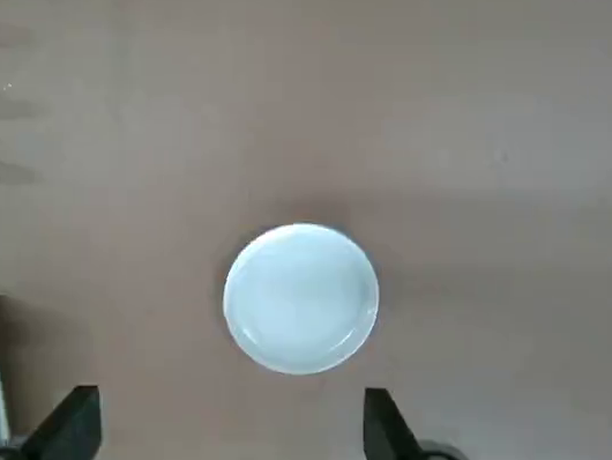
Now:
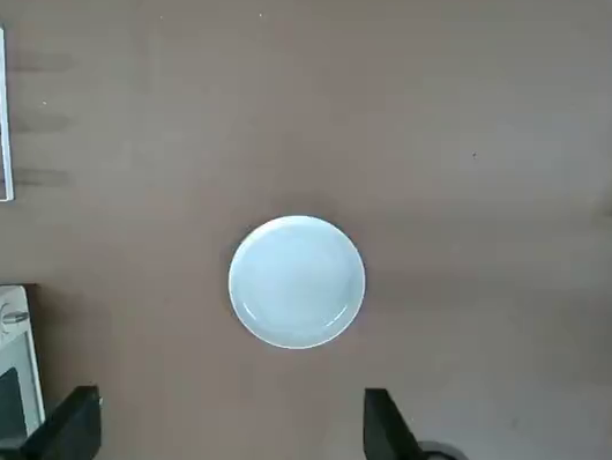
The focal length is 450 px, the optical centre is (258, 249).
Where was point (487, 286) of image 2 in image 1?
[513, 306]
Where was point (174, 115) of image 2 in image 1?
[163, 104]
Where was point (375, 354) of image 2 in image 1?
[386, 379]
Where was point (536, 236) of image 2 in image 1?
[570, 251]
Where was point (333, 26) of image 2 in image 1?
[350, 4]
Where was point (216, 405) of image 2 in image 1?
[206, 434]
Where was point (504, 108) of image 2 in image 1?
[542, 105]
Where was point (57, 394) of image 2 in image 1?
[27, 422]
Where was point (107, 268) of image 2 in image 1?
[83, 280]
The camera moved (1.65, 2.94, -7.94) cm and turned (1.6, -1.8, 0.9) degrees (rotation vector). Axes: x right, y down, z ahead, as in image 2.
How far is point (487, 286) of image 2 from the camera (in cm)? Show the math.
Match in image 1: (513, 306)
Lens distortion: small
With the camera's turn undone = (513, 306) rotated by (-1.6, 1.8, -0.9) degrees = (534, 316)
Disparity in x = 534 − 487 = 47 px
Pixels from centre = 534 − 258 = 276 px
Depth = (focal length × move right − pixels from centre × move ahead) / disparity = (450 × 1.65 − 276 × (-7.94)) / 47 = (742.5 − (-2191.44)) / 47 = 2933.94 / 47 = 62.4 cm
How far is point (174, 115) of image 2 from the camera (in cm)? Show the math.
Match in image 1: (163, 104)
Lens distortion: small
With the camera's turn undone = (163, 104) rotated by (-1.6, 1.8, -0.9) degrees = (176, 120)
Disparity in y = 120 − 115 = 5 px, too small to triangulate
Depth by eye ≈ 59.4 cm
